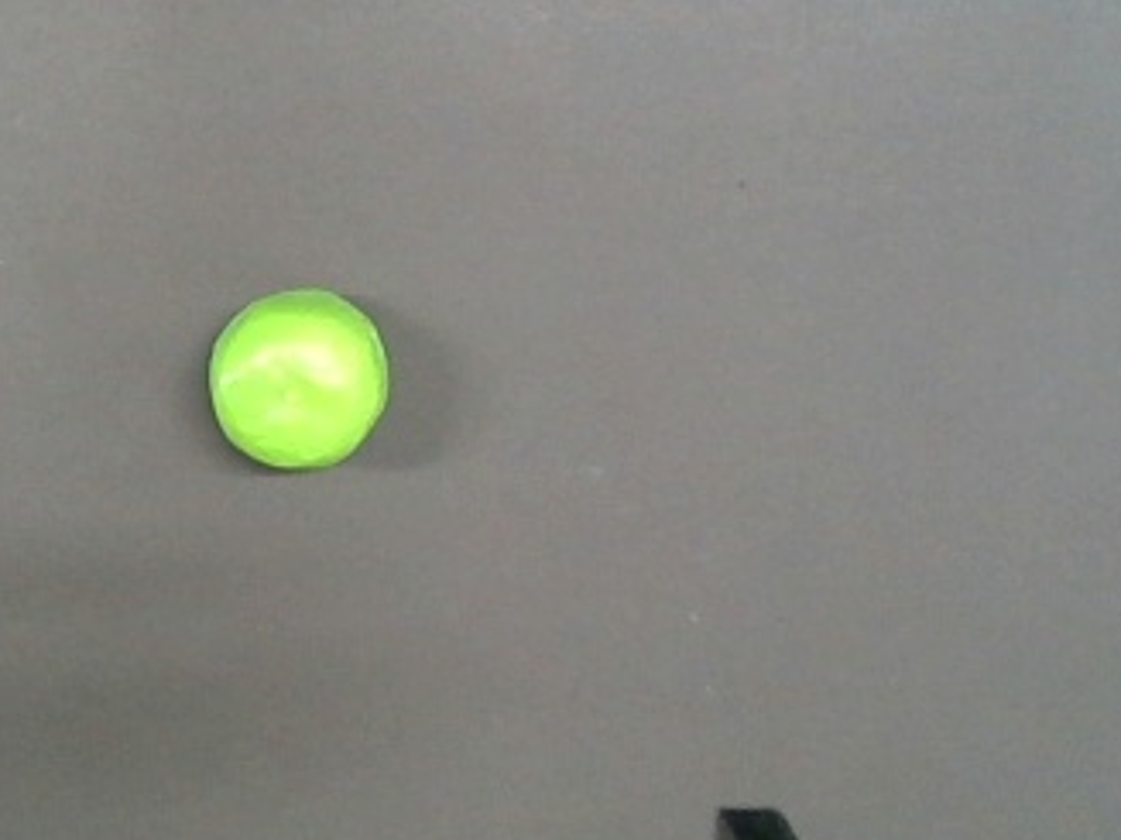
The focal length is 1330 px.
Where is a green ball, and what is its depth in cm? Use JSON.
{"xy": [296, 365], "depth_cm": 54.3}
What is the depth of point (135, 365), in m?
0.61
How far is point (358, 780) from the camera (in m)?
0.65
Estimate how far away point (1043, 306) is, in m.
0.61
